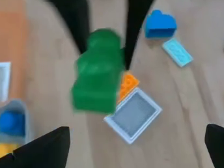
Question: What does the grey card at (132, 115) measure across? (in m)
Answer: About 0.064m

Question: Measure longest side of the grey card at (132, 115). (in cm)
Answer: About 9.1cm

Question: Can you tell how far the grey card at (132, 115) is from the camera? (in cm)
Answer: About 38.7cm

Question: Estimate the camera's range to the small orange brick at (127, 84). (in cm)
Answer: About 40.4cm

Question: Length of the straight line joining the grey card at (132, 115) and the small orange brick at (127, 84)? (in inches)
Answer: About 2.4in

